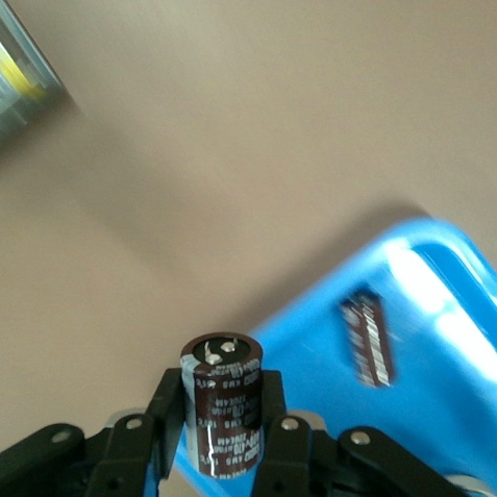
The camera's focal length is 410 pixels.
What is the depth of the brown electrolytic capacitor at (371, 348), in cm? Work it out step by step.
Real span ≈ 6.5 cm
Opposite edges: (358, 293), (381, 385)
Apparent span = sqrt((381 - 358)^2 + (385 - 293)^2) = 95 px
Depth = focal length * real span / apparent span = 410 * 6.5 / 95 = 28.1 cm
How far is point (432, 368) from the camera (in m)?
0.301
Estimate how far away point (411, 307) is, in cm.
29.2
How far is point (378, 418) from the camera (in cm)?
31.3
